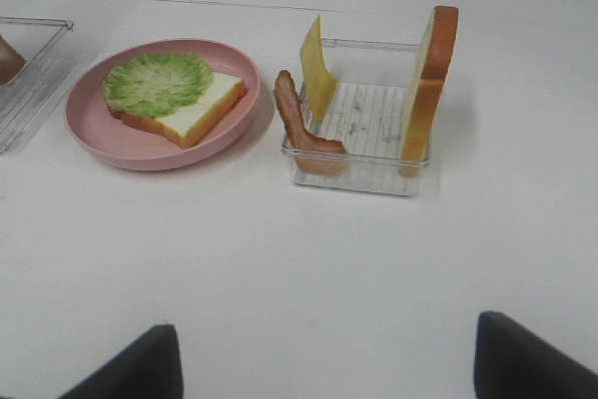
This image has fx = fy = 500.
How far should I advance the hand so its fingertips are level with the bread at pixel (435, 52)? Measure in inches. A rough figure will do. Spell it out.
thirteen inches

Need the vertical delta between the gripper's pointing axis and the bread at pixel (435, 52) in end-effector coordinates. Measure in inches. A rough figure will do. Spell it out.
up by two inches

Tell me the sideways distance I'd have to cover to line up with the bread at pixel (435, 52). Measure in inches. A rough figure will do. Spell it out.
right by four inches

